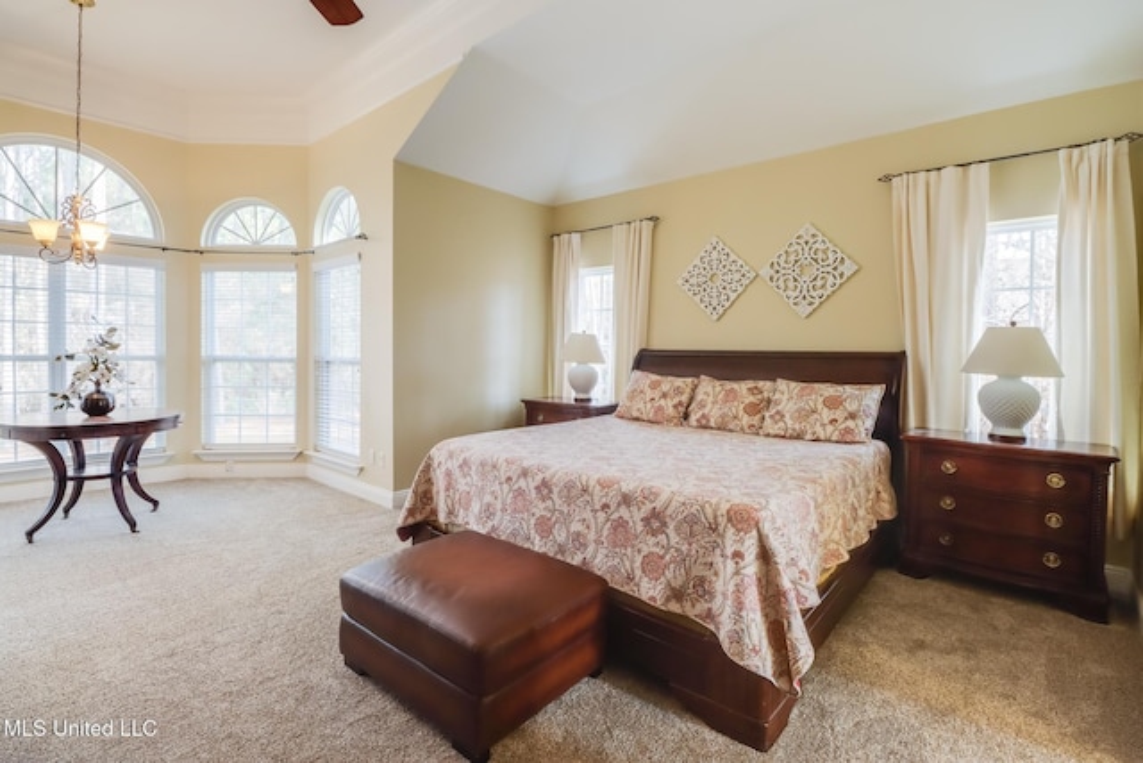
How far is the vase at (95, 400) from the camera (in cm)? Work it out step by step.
Opposite edges: (110, 392), (87, 416)
Actual span ≈ 22.4 cm
Span in the image = √((110 - 87)² + (416 - 392)²) = 33 px
Focal length ≈ 540 px
Depth = focal length × actual span / span in the image = 540 × 22.4 / 33 = 366.5 cm
